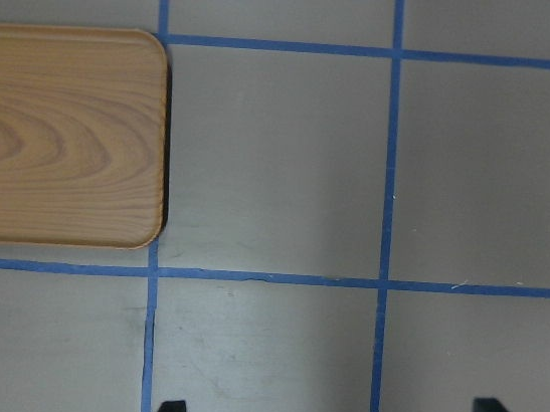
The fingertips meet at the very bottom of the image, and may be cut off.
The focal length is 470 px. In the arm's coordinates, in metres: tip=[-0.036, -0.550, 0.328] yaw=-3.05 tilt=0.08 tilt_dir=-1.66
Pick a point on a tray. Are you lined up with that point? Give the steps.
Tray: pixel (67, 100)
Where the gripper would land: (298, 287)
Error right in the image ≈ -0.235 m
Error up in the image ≈ 0.195 m
Image right, in the arm's axes = (cos(yaw), sin(yaw)) = (cos(-3.05), sin(-3.05)) = (-0.996, -0.091)
Image up, in the arm's axes = (-sin(yaw), cos(yaw)) = (0.091, -0.996)
Move = error right × image right + error up × image up = -0.235 × (-0.996, -0.091) + 0.195 × (0.091, -0.996) = (0.252, -0.173) m
Goal = tip + move = (-0.036, -0.550) + (0.252, -0.173) = (0.216, -0.723) m
Distance to move = √(0.252² + (-0.173)²) = 0.306 m
Lined up (within 0.02 m)? 0.306 ≥ 0.02, so no
